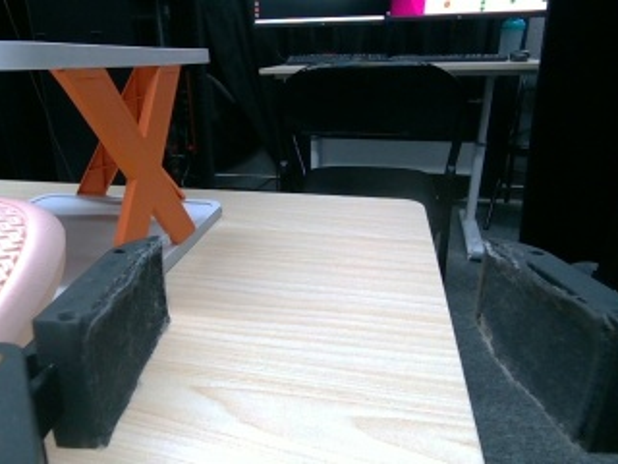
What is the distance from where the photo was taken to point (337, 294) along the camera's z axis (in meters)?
0.31

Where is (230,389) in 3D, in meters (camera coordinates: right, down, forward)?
(-0.042, 0.085, 0.223)

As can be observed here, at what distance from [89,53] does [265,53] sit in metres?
2.17

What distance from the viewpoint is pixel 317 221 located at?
17.48 inches

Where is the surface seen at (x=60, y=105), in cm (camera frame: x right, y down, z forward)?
(-105.2, -53.6, 170.5)

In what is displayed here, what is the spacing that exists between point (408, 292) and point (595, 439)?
24.9cm

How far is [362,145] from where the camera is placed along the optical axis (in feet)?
6.52

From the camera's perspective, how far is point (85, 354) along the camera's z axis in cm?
6.0

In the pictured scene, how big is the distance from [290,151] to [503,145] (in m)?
1.36

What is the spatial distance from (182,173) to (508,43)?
1.62 metres

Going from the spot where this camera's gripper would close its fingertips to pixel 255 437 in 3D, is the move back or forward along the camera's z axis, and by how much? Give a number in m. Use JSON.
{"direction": "forward", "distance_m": 0.082}

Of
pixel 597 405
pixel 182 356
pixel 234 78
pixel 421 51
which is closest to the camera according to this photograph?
pixel 597 405

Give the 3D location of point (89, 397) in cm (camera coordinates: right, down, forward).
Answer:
(-3.4, 2.5, 6.2)

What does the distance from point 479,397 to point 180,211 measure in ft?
3.32

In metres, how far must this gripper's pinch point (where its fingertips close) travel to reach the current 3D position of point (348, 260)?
0.25

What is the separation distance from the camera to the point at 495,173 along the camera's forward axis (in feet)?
6.90

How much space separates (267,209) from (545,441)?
0.91 meters

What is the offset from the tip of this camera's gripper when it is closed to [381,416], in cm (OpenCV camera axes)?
(3.3, 8.4, 9.6)

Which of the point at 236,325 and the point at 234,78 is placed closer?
the point at 236,325

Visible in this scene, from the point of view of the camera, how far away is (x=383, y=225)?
437 mm

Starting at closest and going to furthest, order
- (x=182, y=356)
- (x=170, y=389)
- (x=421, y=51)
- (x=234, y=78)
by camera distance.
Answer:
(x=170, y=389) < (x=182, y=356) < (x=421, y=51) < (x=234, y=78)

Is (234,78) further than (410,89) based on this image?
Yes

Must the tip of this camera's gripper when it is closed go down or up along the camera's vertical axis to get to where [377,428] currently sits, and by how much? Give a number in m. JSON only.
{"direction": "down", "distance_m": 0.087}

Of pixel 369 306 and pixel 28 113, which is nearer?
pixel 369 306

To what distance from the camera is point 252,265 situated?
35.3cm

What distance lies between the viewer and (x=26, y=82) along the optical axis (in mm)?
1559

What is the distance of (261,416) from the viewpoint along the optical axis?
0.21 meters
